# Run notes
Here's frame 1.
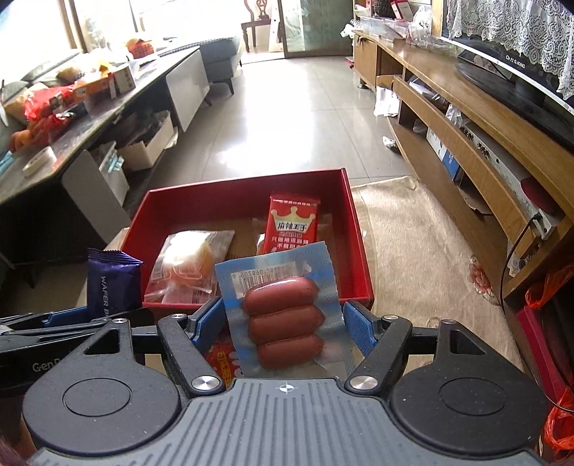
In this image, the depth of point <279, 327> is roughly 128 millimeters.
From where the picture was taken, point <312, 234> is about 291 millimeters away.
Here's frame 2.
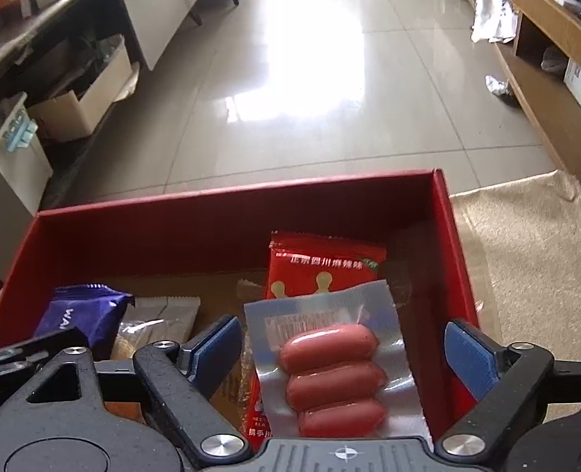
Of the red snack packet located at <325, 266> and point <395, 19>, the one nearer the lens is the red snack packet located at <325, 266>.
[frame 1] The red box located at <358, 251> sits 246 millimeters from the camera.
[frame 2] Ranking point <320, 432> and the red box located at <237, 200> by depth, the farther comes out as the red box located at <237, 200>.
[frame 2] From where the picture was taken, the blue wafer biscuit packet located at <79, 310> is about 194 millimeters away.
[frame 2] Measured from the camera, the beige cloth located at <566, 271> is 223 millimeters away.
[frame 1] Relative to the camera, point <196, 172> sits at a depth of 953 millimeters.
